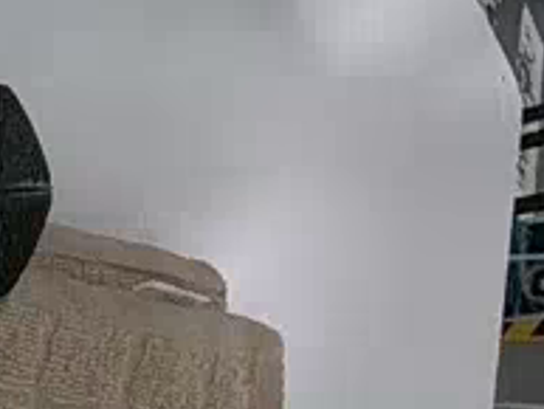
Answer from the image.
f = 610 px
Input: When you look at this photo, can you tell me which of the two, the spot at pixel (x=221, y=55) or the spot at pixel (x=122, y=167), is positioned farther away from the camera that took it?
Options: the spot at pixel (x=221, y=55) | the spot at pixel (x=122, y=167)
Output: the spot at pixel (x=221, y=55)
Input: When you look at this photo, can you tell me which of the two, the spot at pixel (x=97, y=4) or the spot at pixel (x=365, y=303), is positioned farther away from the camera that took it?
Options: the spot at pixel (x=365, y=303) | the spot at pixel (x=97, y=4)
Output: the spot at pixel (x=365, y=303)
Input: When you look at this photo, can you tell me which of the two, the spot at pixel (x=308, y=9) or the spot at pixel (x=497, y=277), is positioned farther away from the camera that took it?
Options: the spot at pixel (x=308, y=9) | the spot at pixel (x=497, y=277)
Output: the spot at pixel (x=497, y=277)
Input: Camera distance of the spot at pixel (x=128, y=165)?
Options: 53 cm | 27 cm | 103 cm | 203 cm
Output: 27 cm
Input: How far are the spot at pixel (x=365, y=303) and the spot at pixel (x=97, y=4) from each other?
Options: 24 cm | 13 cm
Output: 24 cm
Input: how far is the spot at pixel (x=221, y=55) from the spot at pixel (x=308, y=9) in real life
Options: 6 cm | 19 cm | 11 cm
Output: 11 cm
